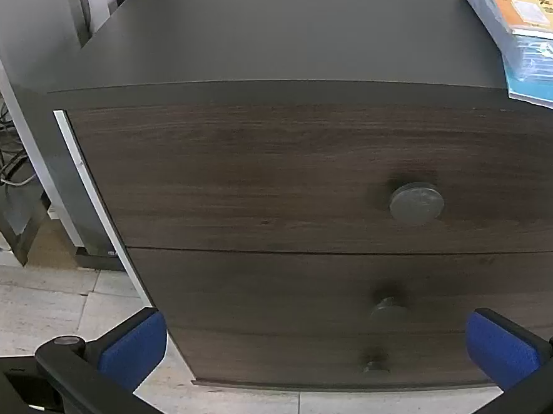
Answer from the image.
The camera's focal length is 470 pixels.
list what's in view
A grey-topped cabinet with dark drawers and round knobs, two blue-padded gripper fingers, a plastic-wrapped item at the top right, some cables on the left and a light tiled floor.
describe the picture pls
A downward view from a gripper with blue pads facing a dark wood-look drawer unit with round knobs, standing on a pale tiled floor.
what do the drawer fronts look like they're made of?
Dark wood or wood-look laminate
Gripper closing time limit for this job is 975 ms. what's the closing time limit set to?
The gripper closing time limit is 975 ms.
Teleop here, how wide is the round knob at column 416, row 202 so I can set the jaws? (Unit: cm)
Just about 4.8 cm.
